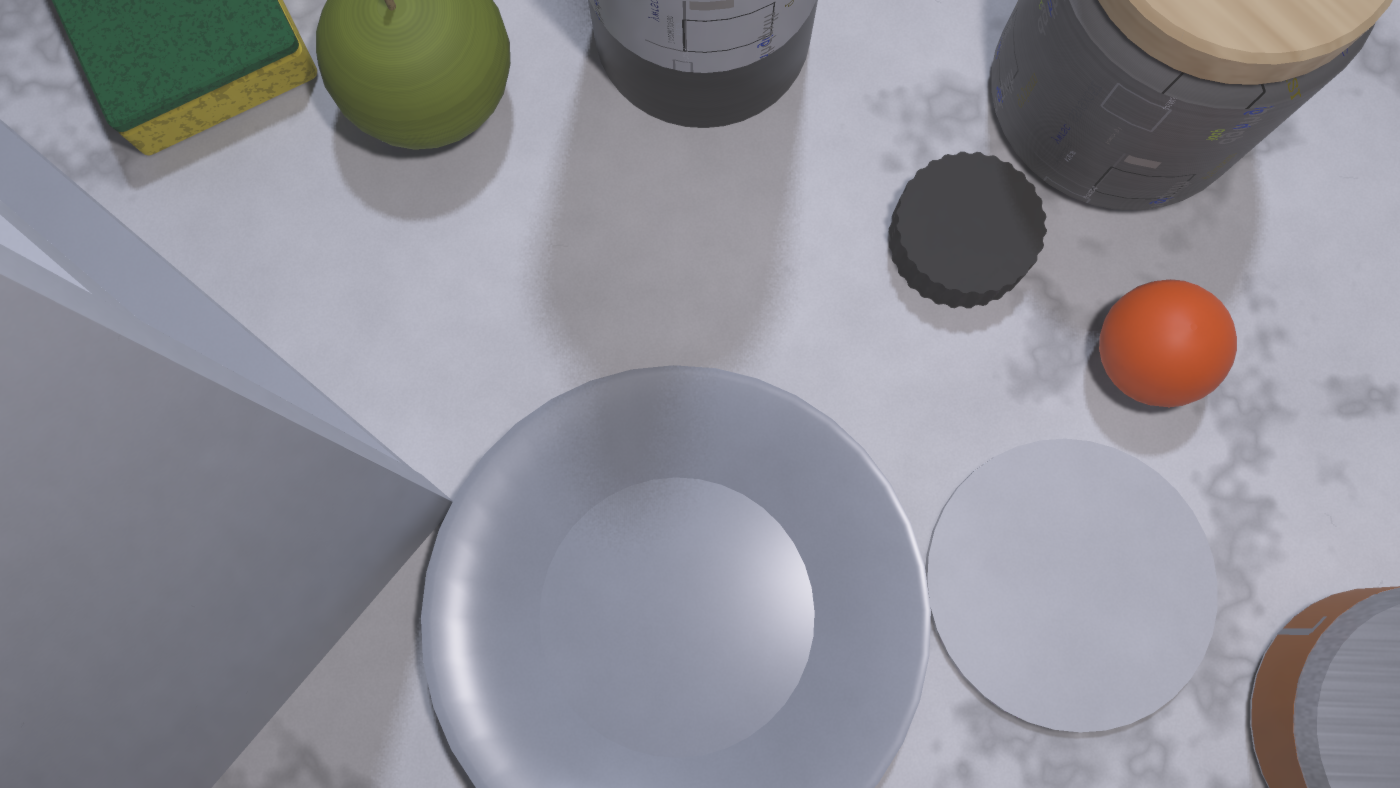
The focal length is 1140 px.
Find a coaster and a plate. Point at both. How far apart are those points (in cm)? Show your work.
Coaster: at (1071, 585), depth ≈ 35.6 cm
Plate: at (676, 595), depth ≈ 35.6 cm
Gap across the image ≈ 12.4 cm
Depth gap = 35.6 - 35.6 = 0.0 cm
Distance = sqrt(gap across the image^2 + depth gap^2) = sqrt(12.4^2 + 0.0^2) = 12.4 cm
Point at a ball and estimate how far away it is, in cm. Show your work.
Pixel: (1168, 343)
Edge pixels: (1121, 390), (1215, 296)
Size in pixels = sqrt((1215 - 1121)^2 + (390 - 296)^2) = 133 px
Real size ≈ 3.9 cm
Depth = focal length * real size / size in pixels = 1140 * 3.9 / 133 = 33.4 cm
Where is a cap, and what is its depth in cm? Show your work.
Pixel: (966, 229)
Edge pixels: (932, 300), (1002, 161)
Size in pixels = sqrt((1002 - 932)^2 + (300 - 161)^2) = 156 px
Real size ≈ 5.0 cm
Depth = focal length * real size / size in pixels = 1140 * 5.0 / 156 = 36.5 cm
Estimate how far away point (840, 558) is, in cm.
35.3
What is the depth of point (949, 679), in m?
0.35
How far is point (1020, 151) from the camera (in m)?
0.38
